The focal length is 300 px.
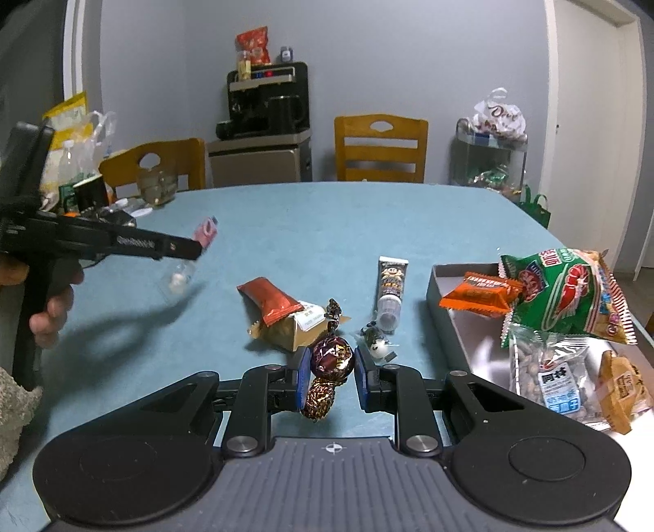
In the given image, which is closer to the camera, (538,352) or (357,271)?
(538,352)

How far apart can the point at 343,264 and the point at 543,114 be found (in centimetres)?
166.1

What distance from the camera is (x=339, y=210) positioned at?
0.52 metres

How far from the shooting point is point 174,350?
24.3 cm

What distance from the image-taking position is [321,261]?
36.6 cm

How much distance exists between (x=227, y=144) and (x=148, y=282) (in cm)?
99.5

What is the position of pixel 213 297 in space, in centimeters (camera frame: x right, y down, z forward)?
(-13.2, 1.8, 31.1)

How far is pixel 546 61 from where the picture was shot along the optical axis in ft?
3.29

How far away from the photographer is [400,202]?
0.56 meters

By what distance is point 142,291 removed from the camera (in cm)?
32.6

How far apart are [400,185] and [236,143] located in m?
0.81

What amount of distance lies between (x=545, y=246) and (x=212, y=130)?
5.339 ft

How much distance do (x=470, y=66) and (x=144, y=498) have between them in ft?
5.58

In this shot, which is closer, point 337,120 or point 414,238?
point 414,238

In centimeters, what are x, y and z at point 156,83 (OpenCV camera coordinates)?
(-88.5, -98.1, 107.9)

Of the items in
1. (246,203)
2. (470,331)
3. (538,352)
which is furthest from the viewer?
(246,203)

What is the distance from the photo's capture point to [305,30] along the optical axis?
1.11 meters

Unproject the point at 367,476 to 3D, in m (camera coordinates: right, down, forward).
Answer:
(0.006, 0.036, 0.047)

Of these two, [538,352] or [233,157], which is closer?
[538,352]

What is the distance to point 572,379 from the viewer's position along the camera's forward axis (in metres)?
0.15

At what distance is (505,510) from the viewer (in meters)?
0.03

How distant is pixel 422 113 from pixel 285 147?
28.03 inches

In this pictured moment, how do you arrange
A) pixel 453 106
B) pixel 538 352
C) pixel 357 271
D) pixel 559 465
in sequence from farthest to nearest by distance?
pixel 453 106 → pixel 357 271 → pixel 538 352 → pixel 559 465
